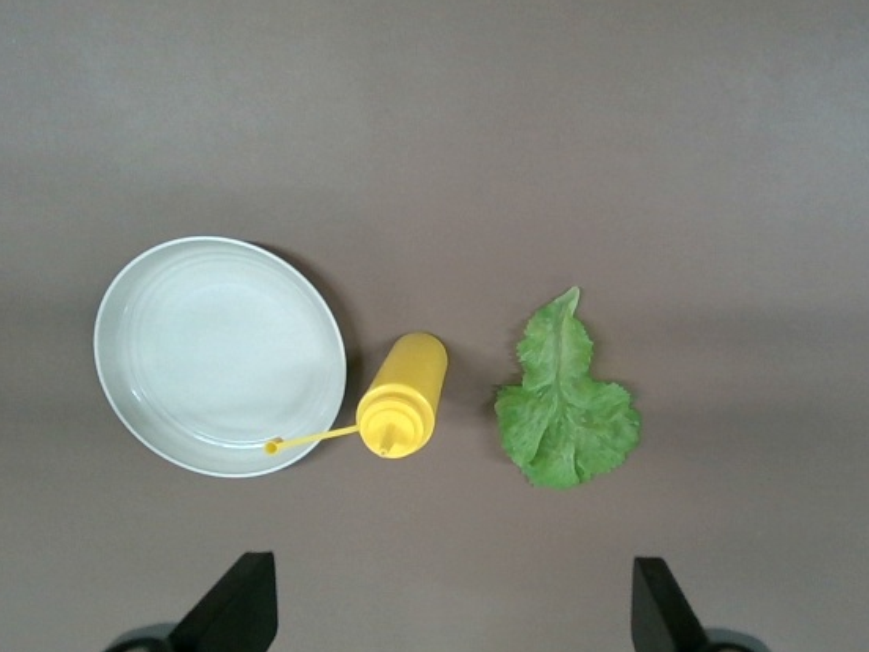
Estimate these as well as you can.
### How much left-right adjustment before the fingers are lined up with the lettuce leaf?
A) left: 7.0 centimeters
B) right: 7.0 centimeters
B

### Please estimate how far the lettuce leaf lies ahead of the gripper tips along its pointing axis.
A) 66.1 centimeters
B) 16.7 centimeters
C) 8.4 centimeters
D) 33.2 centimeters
D

